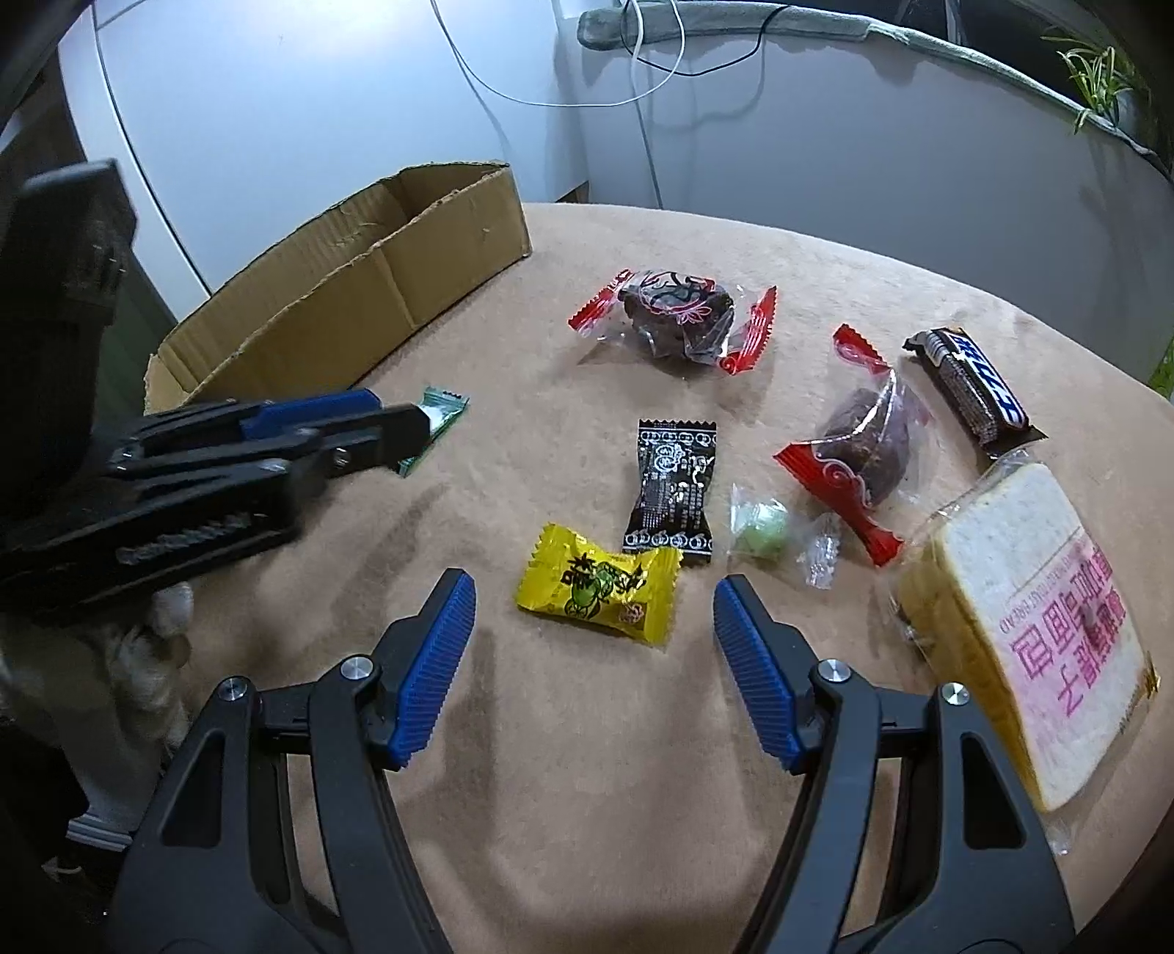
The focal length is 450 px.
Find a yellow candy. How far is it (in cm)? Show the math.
Position in the image: (572, 577)
Edge pixels: (526, 569), (673, 598)
Span in the image = sqrt((673 - 526)^2 + (598 - 569)^2) = 150 px
Real span ≈ 4.5 cm
Depth = focal length * real span / span in the image = 450 * 4.5 / 150 = 13.5 cm
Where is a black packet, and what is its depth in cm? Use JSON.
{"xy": [679, 452], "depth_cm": 15.5}
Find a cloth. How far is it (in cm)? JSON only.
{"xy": [593, 796], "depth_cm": 9.9}
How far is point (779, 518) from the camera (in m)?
0.130
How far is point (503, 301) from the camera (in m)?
0.243
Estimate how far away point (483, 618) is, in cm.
13.6
